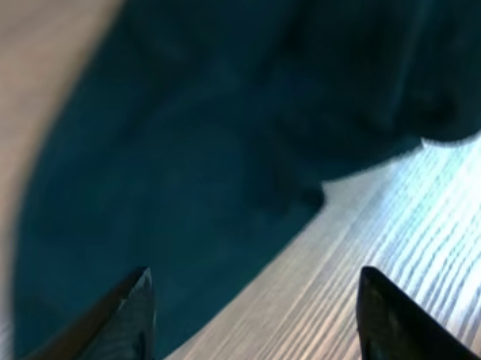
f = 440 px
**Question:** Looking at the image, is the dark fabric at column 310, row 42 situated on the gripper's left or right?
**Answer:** Right

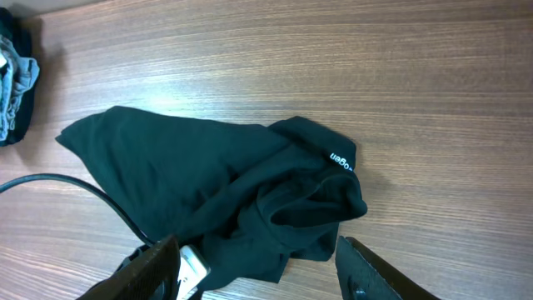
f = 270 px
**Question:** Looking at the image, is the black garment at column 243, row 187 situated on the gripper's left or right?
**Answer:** Left

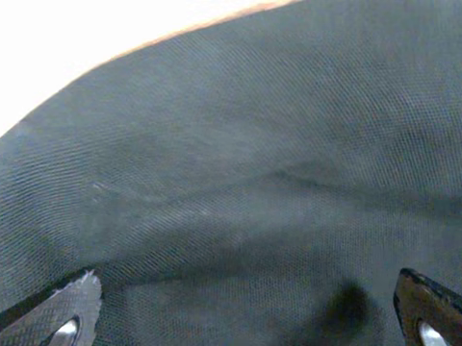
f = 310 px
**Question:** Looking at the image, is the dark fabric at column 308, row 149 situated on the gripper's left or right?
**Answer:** Right

